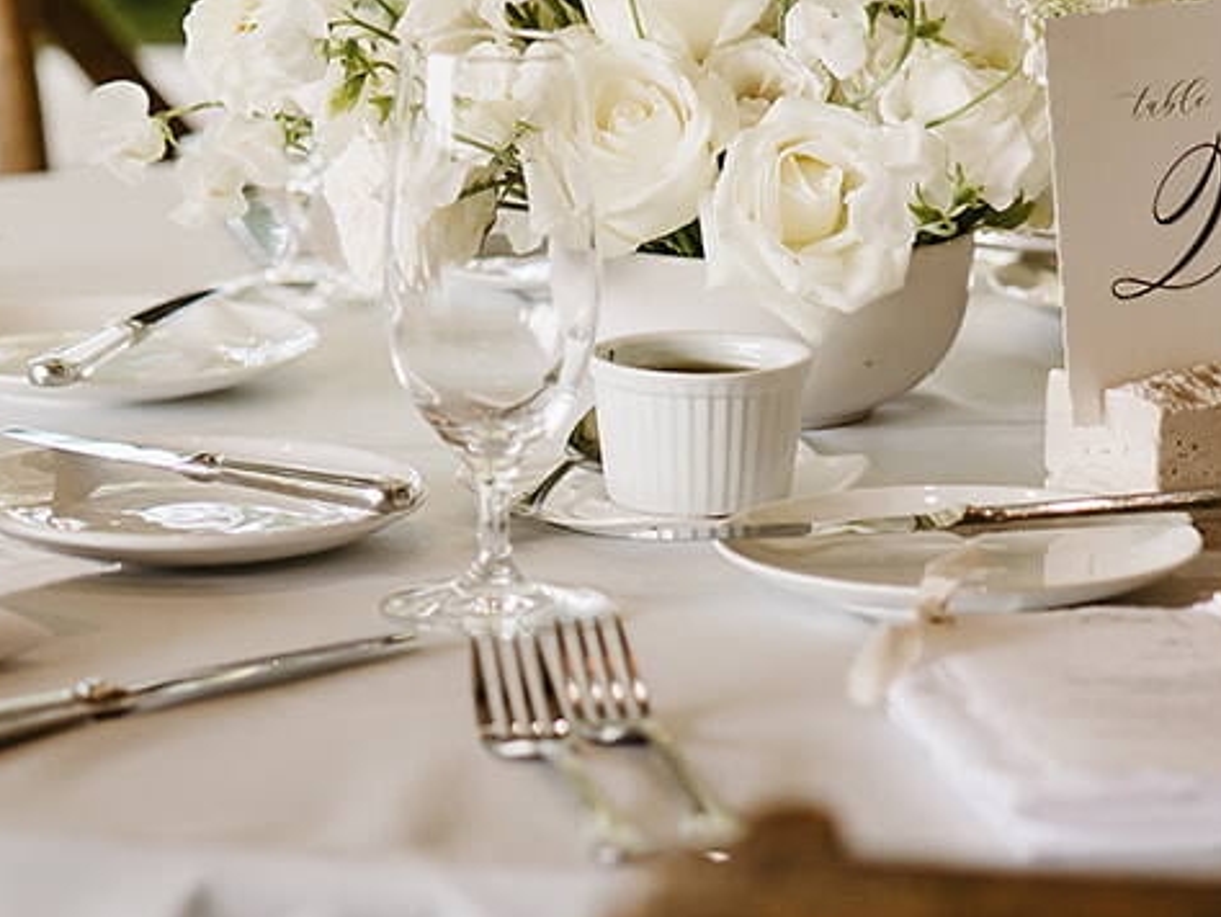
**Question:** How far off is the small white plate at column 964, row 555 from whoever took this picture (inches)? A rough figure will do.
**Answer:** Looks like 69 inches.

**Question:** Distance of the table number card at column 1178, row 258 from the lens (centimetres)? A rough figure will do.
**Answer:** About 184 centimetres from the camera.

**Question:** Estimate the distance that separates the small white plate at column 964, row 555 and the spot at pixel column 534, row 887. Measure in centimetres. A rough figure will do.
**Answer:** Estimated: 29 centimetres.

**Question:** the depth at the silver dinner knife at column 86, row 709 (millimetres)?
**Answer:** 1627 millimetres or so.

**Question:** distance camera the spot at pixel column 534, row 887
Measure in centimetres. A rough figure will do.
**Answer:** Roughly 151 centimetres.

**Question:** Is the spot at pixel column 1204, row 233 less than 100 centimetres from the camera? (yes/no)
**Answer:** No

